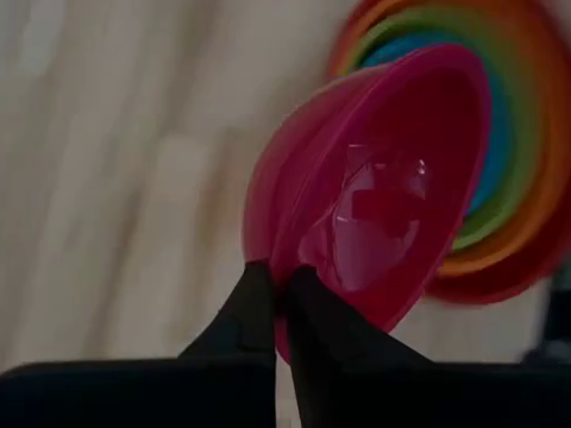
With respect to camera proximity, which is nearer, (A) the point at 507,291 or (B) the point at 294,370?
(B) the point at 294,370

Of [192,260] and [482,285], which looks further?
[192,260]

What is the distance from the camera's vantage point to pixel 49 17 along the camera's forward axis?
0.947 feet

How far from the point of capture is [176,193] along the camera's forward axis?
1.059ft

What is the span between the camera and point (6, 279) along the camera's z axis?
27.9 centimetres

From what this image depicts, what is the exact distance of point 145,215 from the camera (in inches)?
12.36

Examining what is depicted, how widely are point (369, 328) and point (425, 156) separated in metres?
0.104

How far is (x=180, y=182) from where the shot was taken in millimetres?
324

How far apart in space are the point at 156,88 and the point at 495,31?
0.919 ft

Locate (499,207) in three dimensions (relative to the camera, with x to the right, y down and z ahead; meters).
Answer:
(0.168, -0.005, 0.316)

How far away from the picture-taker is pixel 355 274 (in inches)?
6.07

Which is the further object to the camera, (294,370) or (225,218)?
(225,218)

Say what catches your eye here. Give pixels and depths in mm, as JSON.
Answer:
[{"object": "bowl", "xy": [384, 190], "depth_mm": 156}]

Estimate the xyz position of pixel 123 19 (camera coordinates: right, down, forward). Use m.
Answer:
(-0.134, -0.160, 0.307)

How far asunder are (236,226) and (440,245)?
0.209 metres

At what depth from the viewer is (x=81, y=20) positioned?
29.7 cm

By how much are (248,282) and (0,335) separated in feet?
0.960

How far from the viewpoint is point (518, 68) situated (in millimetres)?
329
